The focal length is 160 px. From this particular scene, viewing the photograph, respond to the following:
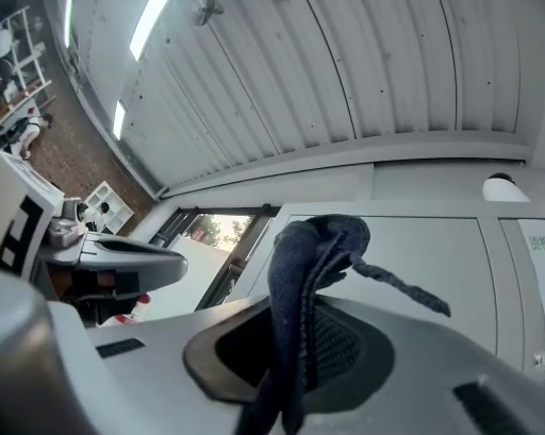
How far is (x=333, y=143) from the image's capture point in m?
1.15

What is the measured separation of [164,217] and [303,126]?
335.8cm

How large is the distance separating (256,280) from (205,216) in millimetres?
2527

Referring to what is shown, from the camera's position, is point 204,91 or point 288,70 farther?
point 204,91

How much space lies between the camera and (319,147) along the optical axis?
1210mm

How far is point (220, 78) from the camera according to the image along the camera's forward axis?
3.703 ft

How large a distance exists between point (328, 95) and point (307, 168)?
0.57m

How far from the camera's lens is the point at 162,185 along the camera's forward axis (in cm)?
389.4

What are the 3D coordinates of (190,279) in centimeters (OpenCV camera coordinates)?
(-85.9, 63.3, 154.8)

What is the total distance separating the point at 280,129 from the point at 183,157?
1884 mm

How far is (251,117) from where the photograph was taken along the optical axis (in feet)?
4.35

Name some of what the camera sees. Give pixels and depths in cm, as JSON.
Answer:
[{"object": "cloth", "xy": [306, 266], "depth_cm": 8.9}]

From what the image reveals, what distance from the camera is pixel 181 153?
2.33 m

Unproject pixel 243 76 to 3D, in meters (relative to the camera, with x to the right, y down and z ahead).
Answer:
(-0.263, -1.124, 1.041)

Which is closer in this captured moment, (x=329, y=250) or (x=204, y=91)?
(x=329, y=250)

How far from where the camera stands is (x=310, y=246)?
3.66 inches

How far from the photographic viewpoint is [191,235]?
234.7 centimetres

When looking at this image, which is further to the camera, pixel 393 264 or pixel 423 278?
pixel 393 264
